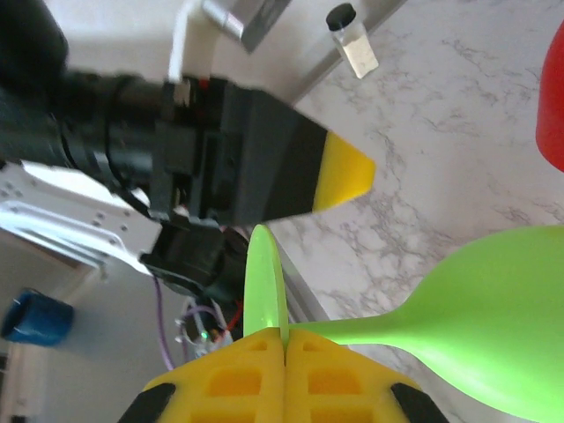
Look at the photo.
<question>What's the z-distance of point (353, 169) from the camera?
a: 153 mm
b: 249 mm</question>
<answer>a</answer>
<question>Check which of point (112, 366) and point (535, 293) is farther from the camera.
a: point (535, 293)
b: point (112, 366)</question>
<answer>b</answer>
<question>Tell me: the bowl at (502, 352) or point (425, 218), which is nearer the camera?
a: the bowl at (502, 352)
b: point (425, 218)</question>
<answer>a</answer>
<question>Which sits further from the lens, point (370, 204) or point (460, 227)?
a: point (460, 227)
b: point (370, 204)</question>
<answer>b</answer>
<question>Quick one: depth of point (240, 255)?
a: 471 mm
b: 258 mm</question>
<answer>a</answer>
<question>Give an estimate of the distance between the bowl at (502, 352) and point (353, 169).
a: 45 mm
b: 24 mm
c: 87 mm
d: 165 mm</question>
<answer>c</answer>
